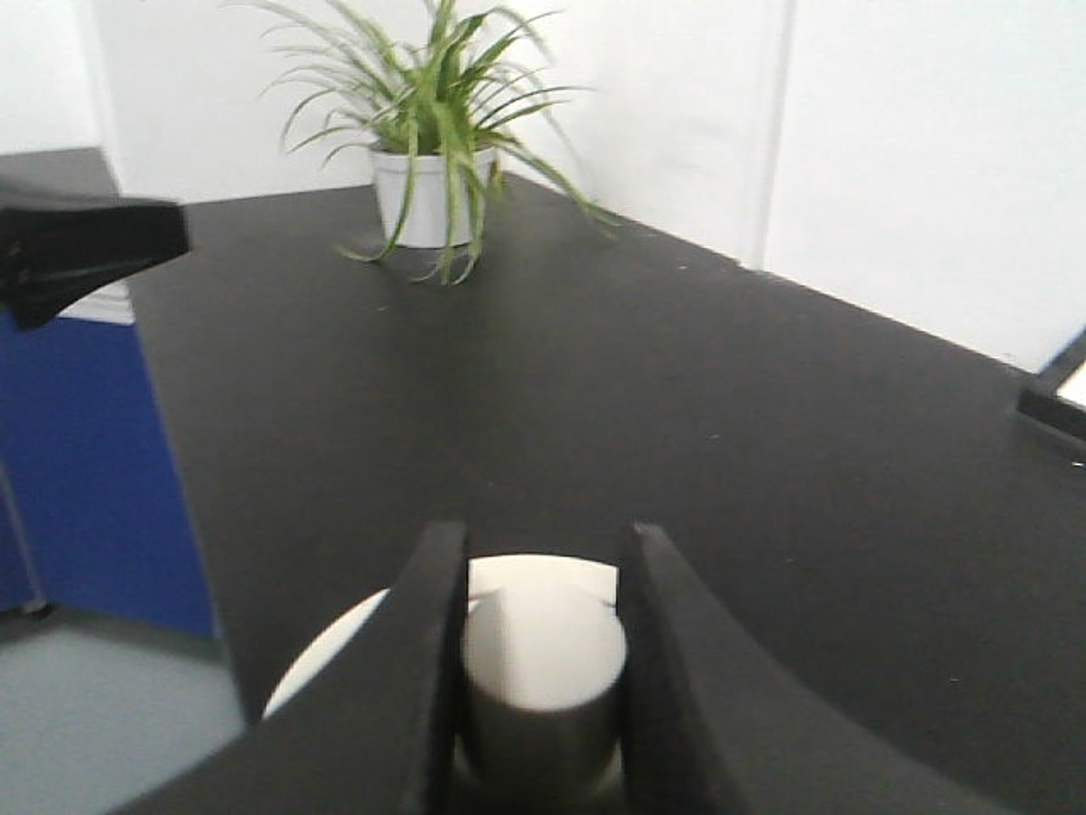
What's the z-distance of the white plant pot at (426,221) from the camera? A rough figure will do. Roughly 46 inches.
